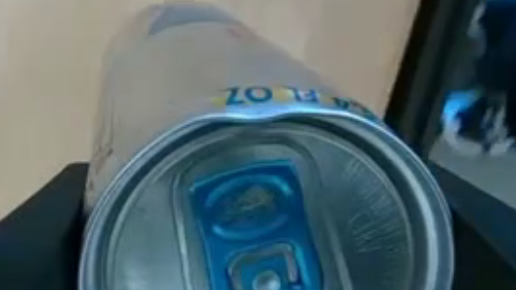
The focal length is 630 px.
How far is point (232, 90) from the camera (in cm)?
8.1
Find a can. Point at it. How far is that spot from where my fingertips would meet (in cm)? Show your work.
Where the fingertips would meet: at (227, 190), depth ≈ 11.0 cm
Can: at (265, 279), depth ≈ 8.2 cm
Ahead = object depth - fingertip depth = 8.2 - 11.0 = -2.8 cm
Right of the fingertips ≈ 0.2 cm
Down from the fingertips ≈ 0.7 cm
Total distance = √(ahead² + right² + down²) = √((-2.8)² + 0.2² + 0.7²) = 2.9 cm
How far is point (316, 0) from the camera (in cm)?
29.7
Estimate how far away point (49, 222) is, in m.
0.08
